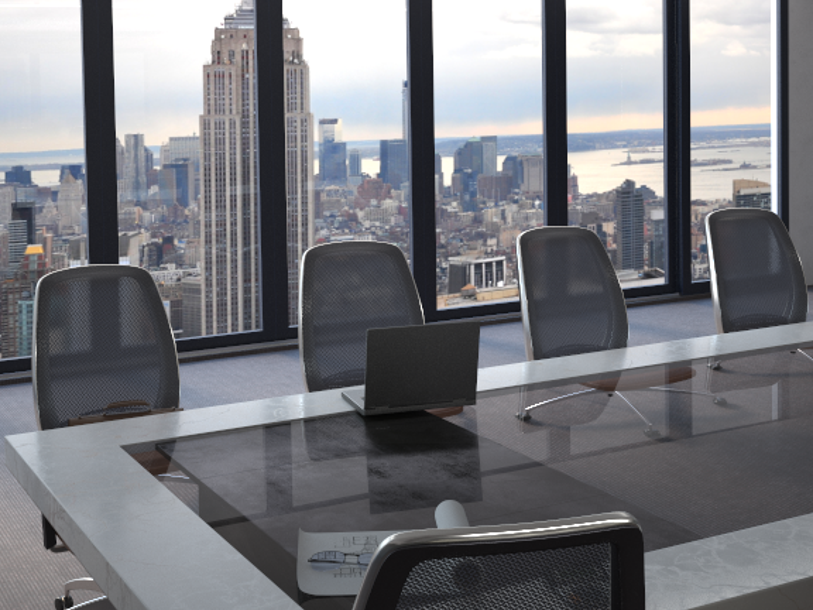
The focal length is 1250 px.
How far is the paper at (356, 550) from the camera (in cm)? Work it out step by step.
Opposite edges: (297, 560), (468, 524)
Actual span ≈ 37.5 cm
Span in the image = √((468 - 297)² + (560 - 524)²) = 175 px
Depth = focal length × actual span / span in the image = 1250 × 37.5 / 175 = 267.9 cm
